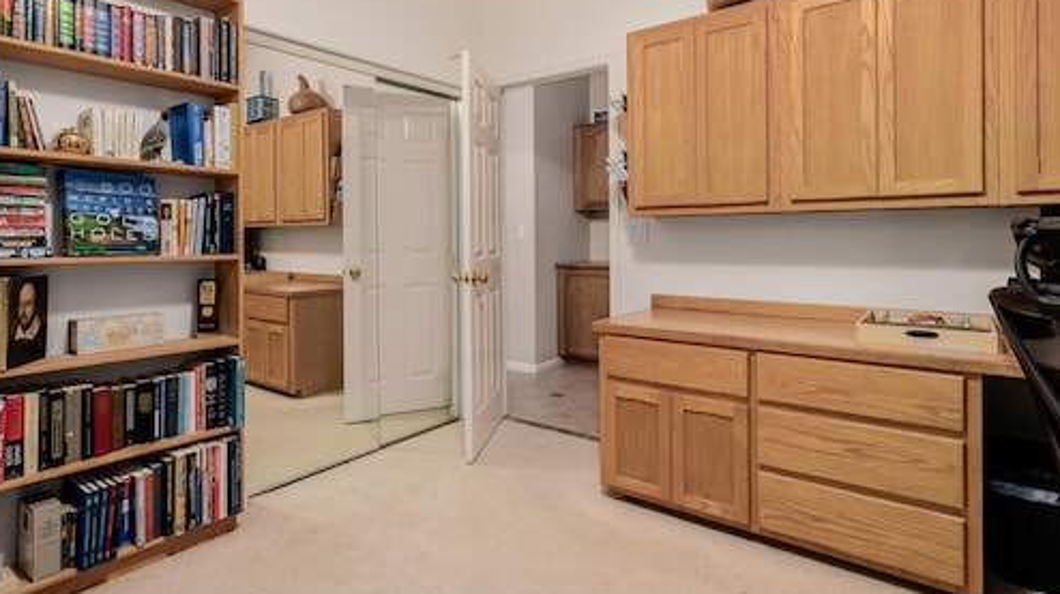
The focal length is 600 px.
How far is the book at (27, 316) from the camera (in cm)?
190.2
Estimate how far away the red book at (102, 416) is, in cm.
203.5
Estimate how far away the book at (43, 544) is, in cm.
189.0
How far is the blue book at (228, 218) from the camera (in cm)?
236.5
